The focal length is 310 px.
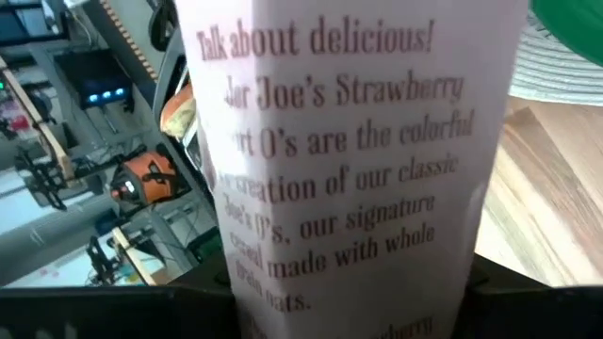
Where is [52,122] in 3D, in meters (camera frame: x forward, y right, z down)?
(2.957, -2.471, -0.492)

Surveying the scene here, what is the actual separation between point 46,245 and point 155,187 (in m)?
1.281

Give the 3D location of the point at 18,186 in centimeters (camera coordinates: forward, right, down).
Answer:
(294.2, -278.6, 13.5)

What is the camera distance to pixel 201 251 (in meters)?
2.736

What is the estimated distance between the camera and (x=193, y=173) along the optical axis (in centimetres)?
42.5

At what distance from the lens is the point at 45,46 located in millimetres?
3089

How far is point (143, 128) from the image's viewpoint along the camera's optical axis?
3519mm

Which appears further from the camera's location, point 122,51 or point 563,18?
point 122,51

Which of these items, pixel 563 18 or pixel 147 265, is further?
pixel 147 265

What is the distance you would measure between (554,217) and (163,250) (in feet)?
10.703

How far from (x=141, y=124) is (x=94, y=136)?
58.9 centimetres

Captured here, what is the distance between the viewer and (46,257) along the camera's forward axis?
3117 mm

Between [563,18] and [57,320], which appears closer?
[57,320]

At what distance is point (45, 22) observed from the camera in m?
3.227

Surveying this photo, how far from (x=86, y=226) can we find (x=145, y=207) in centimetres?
75.4

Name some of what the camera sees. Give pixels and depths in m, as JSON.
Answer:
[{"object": "cereal box about mid-length", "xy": [282, 282], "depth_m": 0.043}]

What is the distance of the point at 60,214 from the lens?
317.5 centimetres

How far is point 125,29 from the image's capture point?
8.989 ft
